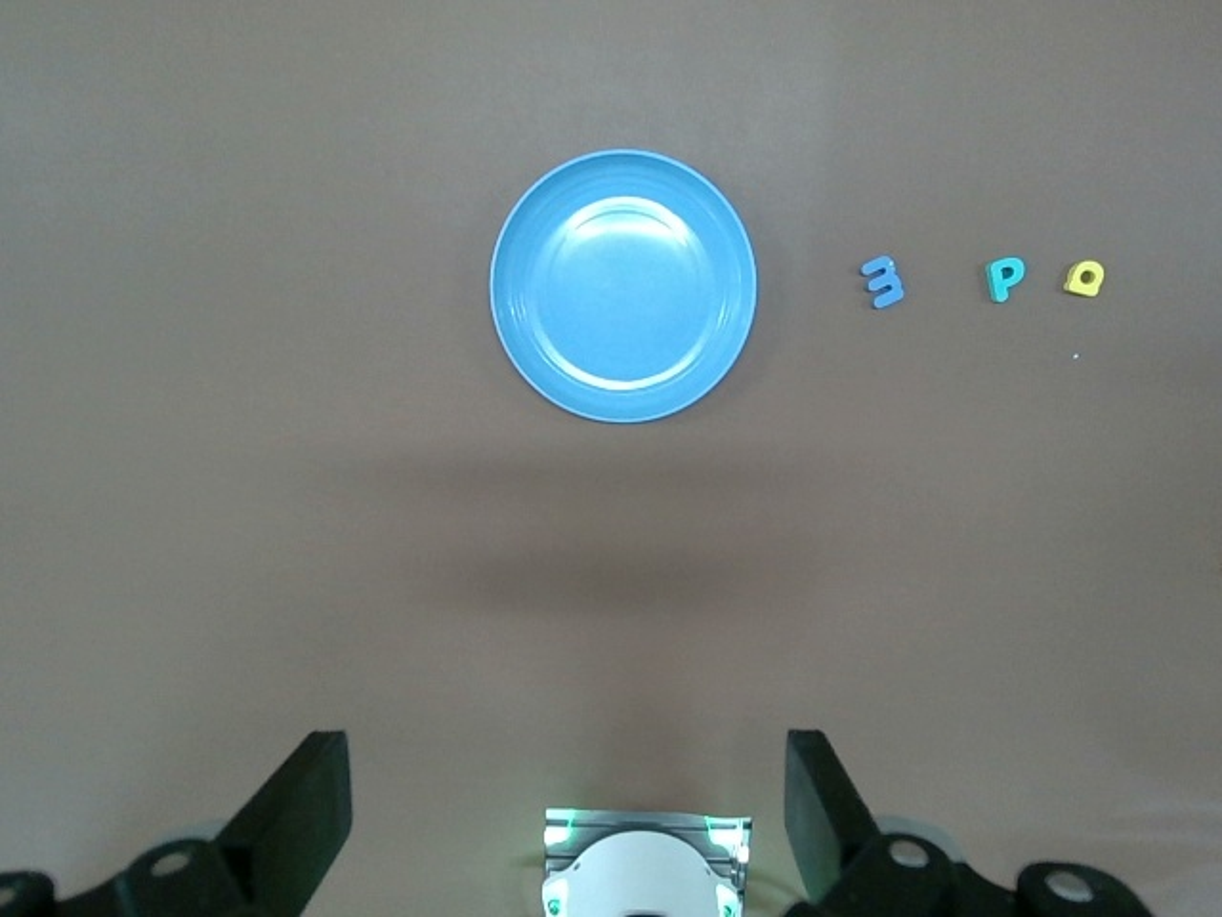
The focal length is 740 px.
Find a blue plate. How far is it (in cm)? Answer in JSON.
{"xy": [623, 289], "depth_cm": 56.5}
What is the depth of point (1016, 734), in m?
0.671
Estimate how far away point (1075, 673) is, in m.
0.656
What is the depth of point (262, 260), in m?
0.563
